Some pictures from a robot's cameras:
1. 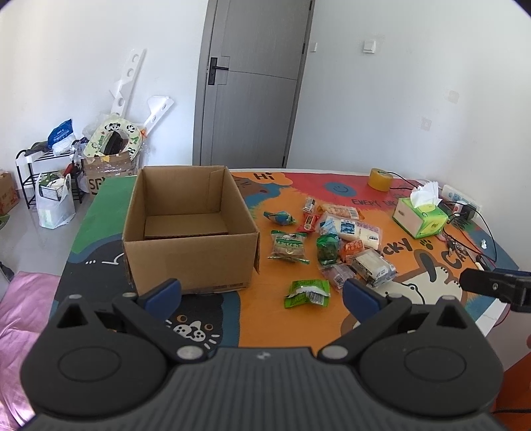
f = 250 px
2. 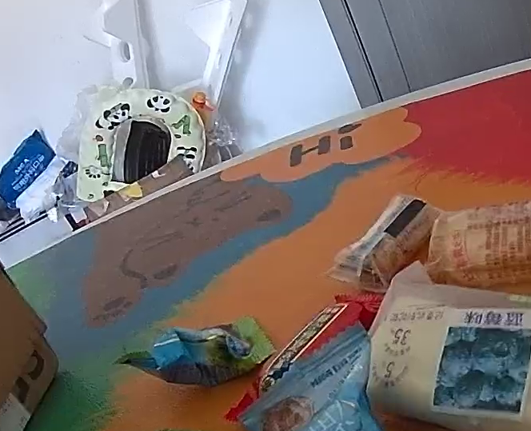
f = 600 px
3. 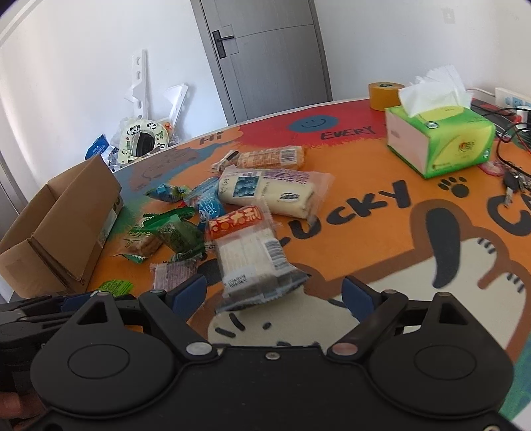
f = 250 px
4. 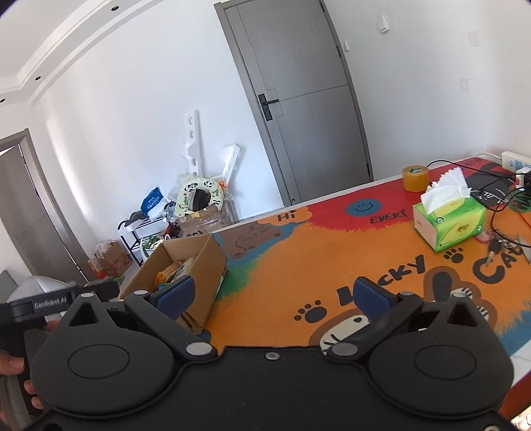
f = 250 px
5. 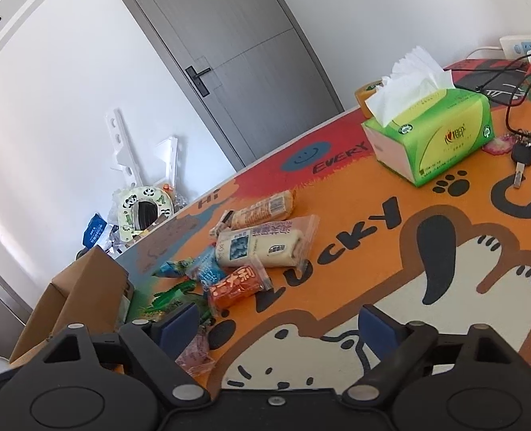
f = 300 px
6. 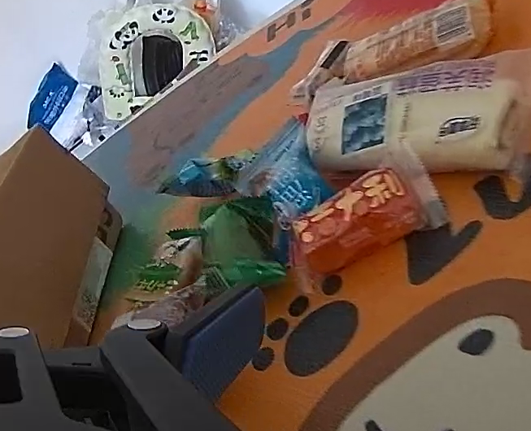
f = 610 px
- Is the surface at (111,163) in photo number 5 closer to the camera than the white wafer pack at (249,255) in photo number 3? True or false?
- False.
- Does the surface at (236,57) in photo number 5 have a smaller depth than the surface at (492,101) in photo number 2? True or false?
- False.
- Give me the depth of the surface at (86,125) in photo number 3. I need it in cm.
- Approximately 155.9 centimeters.
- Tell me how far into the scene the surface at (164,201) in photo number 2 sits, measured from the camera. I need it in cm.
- Approximately 48.1 centimeters.
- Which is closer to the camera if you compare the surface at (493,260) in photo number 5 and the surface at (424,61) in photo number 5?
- The surface at (493,260) in photo number 5.
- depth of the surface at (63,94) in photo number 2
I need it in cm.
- Approximately 194.9 centimeters.
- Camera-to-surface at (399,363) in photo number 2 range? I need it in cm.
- Approximately 17.1 centimeters.
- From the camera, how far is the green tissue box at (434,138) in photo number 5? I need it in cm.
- Approximately 25.2 centimeters.
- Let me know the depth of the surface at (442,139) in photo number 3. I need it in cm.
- Approximately 20.5 centimeters.
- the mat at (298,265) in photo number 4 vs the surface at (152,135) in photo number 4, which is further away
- The surface at (152,135) in photo number 4.
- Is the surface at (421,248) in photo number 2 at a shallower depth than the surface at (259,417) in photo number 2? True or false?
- False.
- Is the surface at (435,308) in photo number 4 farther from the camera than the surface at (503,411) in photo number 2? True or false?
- False.
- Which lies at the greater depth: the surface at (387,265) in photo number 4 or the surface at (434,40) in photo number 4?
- The surface at (434,40) in photo number 4.
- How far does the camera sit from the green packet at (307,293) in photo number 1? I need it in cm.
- Approximately 30.4 centimeters.
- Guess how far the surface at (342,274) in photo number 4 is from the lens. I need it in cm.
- Approximately 42.8 centimeters.
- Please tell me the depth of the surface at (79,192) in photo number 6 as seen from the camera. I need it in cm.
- Approximately 41.4 centimeters.
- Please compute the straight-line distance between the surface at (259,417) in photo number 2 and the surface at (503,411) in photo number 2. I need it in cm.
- Approximately 6.4 centimeters.
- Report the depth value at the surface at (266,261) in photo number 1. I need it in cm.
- Approximately 38.1 centimeters.
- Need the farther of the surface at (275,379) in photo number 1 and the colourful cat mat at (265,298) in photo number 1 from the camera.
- The colourful cat mat at (265,298) in photo number 1.
